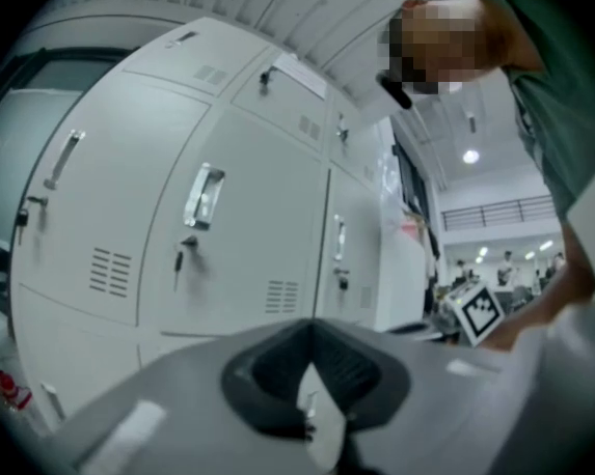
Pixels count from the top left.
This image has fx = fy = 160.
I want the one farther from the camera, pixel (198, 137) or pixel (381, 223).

Pixel (381, 223).

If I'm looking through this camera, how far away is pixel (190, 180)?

Around 222 millimetres.

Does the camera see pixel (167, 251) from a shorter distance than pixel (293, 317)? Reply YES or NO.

YES.

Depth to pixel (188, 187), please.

Around 219 millimetres.

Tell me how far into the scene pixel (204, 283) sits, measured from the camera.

Around 216 millimetres.

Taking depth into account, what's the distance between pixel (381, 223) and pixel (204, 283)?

Around 578 millimetres.

